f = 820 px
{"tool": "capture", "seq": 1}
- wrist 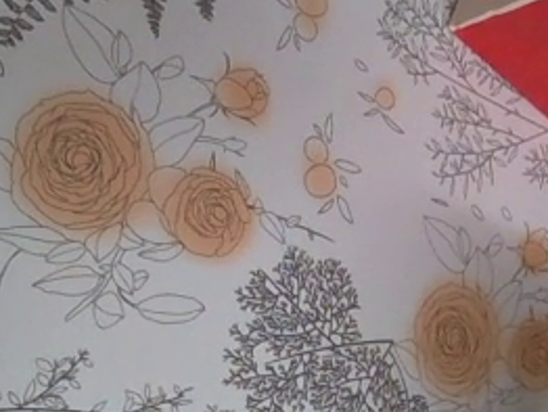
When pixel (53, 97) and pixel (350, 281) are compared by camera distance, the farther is pixel (350, 281).
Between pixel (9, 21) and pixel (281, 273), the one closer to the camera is pixel (9, 21).
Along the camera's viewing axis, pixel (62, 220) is 22.2 centimetres out.
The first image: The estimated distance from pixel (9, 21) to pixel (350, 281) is 13.3 centimetres.
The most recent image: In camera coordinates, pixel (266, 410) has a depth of 25.0 centimetres.
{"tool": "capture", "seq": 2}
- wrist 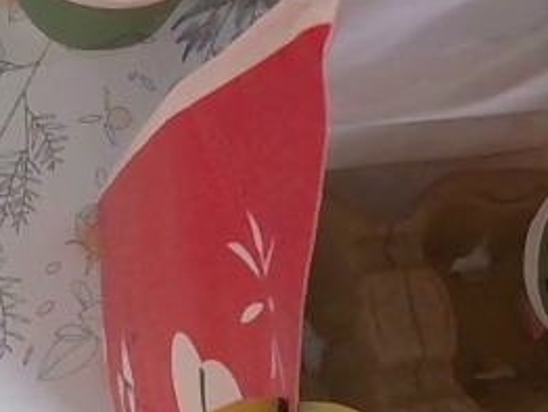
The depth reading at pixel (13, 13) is 32.6 centimetres.
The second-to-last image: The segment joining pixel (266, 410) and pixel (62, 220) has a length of 8.4 centimetres.
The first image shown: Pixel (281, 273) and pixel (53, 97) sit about 8.8 centimetres from each other.
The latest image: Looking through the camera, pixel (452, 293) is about 30.0 centimetres away.
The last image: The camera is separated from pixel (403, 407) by 29.2 centimetres.
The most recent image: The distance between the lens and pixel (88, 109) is 33.0 centimetres.
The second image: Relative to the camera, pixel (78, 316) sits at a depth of 32.3 centimetres.
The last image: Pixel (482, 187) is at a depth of 29.0 centimetres.
